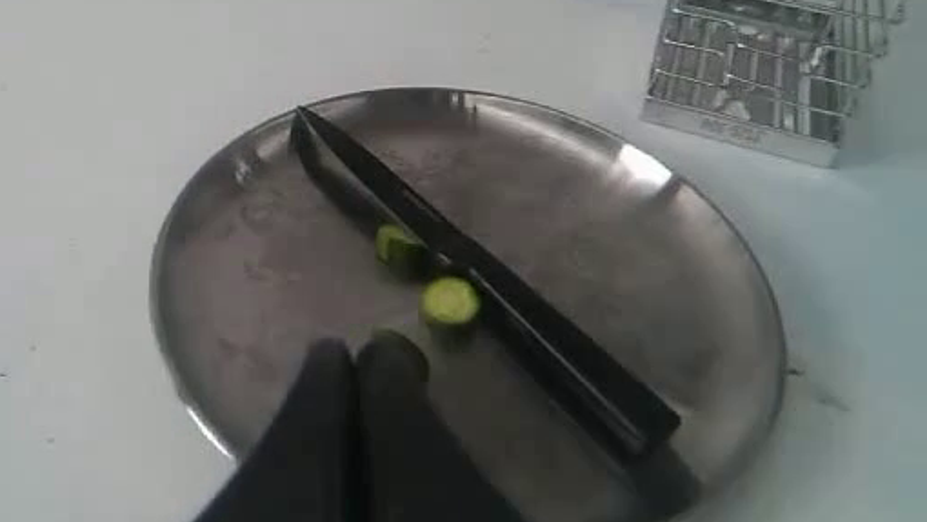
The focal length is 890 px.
**Question:** Would you mind estimating how wide the slices near x=451, y=304 is (cm)?
**Answer:** 2.5 cm

**Question:** What is the depth value of the knife near x=491, y=290 (cm)?
**Answer:** 36.8 cm

**Question:** checking depth order, the slices near x=451, y=304 or the plate near x=582, y=208 nearer the camera?
**Answer:** the slices

